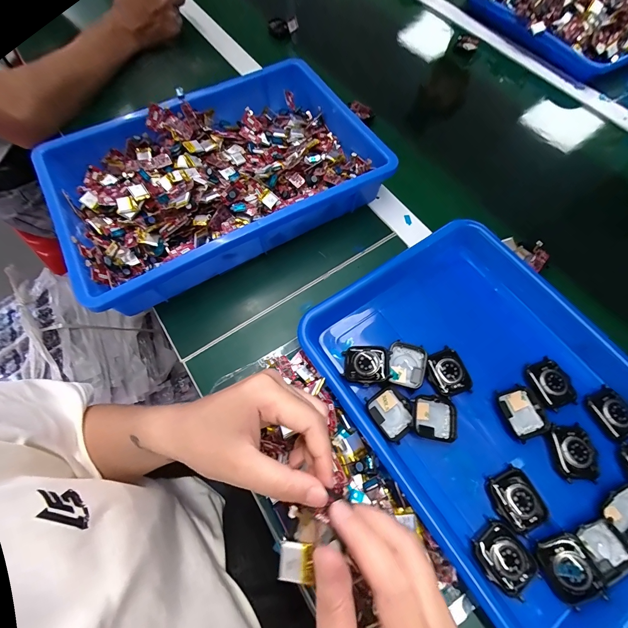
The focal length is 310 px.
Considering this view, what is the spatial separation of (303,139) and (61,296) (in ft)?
2.134

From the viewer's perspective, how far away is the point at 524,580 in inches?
9.28

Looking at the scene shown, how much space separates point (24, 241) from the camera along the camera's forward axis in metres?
0.779

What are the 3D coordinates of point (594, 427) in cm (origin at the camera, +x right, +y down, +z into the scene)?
(25.7, 10.4, 28.4)

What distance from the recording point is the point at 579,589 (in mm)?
231

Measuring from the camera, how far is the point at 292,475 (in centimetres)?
18.3

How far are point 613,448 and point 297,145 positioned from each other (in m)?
0.479

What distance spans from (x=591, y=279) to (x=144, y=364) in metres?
1.252

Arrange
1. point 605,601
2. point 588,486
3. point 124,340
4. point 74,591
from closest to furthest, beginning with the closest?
point 74,591 → point 605,601 → point 588,486 → point 124,340

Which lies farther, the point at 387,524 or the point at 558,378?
the point at 558,378

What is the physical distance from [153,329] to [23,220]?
14.98 inches

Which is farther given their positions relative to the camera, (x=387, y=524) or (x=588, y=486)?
(x=588, y=486)

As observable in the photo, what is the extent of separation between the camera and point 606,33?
1.786 ft

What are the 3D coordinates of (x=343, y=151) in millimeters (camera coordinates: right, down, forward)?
(39, -213, 406)

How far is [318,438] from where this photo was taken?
190mm

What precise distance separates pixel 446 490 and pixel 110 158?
1.833 ft

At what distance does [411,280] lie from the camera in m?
0.341

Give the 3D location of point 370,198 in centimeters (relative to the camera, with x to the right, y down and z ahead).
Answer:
(7.3, -15.0, 40.4)

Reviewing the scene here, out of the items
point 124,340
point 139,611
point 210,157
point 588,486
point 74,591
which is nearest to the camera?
point 74,591

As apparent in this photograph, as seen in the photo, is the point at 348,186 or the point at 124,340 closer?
the point at 348,186

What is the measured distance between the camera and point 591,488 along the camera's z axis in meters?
0.263

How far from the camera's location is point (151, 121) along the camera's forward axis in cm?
41.6

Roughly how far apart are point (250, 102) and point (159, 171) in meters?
0.169
